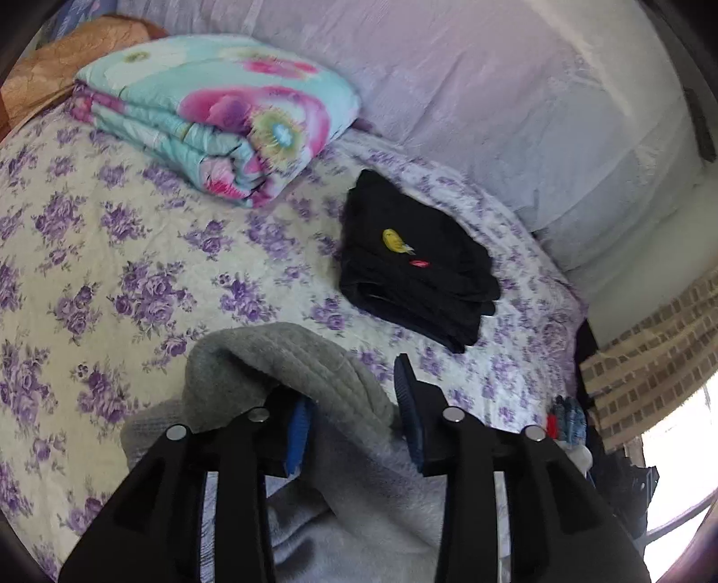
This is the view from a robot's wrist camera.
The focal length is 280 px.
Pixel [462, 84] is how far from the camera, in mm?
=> 453
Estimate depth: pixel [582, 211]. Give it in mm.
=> 561
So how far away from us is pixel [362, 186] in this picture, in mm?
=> 399
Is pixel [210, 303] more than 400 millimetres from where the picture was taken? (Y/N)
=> N
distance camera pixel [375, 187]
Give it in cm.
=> 39.4
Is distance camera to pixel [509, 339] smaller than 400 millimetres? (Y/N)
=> N
